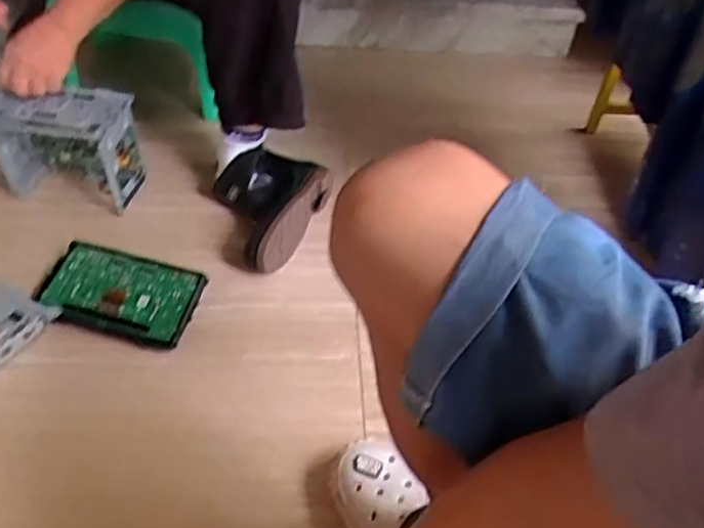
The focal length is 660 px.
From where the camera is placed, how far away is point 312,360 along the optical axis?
0.854m

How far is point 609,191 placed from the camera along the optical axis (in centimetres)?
113.7

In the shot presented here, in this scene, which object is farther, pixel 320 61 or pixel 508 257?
pixel 320 61

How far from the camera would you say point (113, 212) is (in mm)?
990

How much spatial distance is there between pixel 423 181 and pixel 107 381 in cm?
58.1

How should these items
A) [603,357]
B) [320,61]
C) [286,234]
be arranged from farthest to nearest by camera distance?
1. [320,61]
2. [286,234]
3. [603,357]

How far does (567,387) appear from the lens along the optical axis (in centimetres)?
34.8

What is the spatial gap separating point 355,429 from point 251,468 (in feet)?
0.415

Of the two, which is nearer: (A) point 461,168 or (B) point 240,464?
(A) point 461,168

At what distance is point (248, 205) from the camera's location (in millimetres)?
1004

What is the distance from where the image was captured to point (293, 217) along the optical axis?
0.950m

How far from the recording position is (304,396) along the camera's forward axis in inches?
32.13

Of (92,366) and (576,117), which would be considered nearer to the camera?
(92,366)

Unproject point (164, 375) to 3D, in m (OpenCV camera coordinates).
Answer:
(-0.231, 0.137, 0.816)

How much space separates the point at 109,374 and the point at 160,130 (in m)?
0.543

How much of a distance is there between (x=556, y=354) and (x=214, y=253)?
2.216 feet

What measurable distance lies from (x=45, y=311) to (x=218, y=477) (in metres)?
0.317

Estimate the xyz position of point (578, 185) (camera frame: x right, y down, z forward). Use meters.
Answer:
(0.403, -0.139, 1.156)

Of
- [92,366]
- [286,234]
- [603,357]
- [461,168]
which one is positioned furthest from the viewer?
[286,234]

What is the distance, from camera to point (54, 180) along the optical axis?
1.020 metres

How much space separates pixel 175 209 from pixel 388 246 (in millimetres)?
685

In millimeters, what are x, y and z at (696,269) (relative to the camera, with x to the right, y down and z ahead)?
(447, 7, 842)

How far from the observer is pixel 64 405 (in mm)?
782
